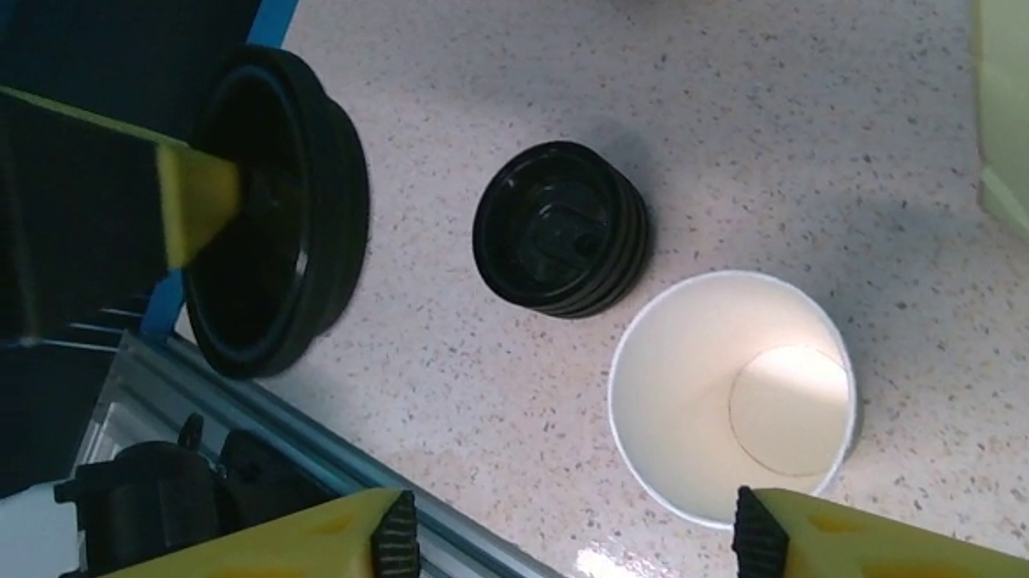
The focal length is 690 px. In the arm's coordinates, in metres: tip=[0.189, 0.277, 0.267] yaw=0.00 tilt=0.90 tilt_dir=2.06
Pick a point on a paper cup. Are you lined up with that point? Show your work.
Paper cup: at (731, 382)
Spot straight below the gripper: (867, 490)
Error right in the image ≈ -0.055 m
Error up in the image ≈ 0.051 m
Image right, in the arm's axes = (cos(yaw), sin(yaw)) = (cos(0.00), sin(0.00)) = (1.000, 0.000)
Image up, in the arm's axes = (-sin(yaw), cos(yaw)) = (0.000, 1.000)
Move = error right × image right + error up × image up = -0.055 × (1.000, 0.000) + 0.051 × (0.000, 1.000) = (-0.055, 0.051) m
Goal = tip + move = (0.189, 0.277) + (-0.055, 0.051) = (0.134, 0.328) m
Distance to move = √((-0.055)² + 0.051²) = 0.075 m
Lined up (within 0.02 m)? 0.075 ≥ 0.02, so no
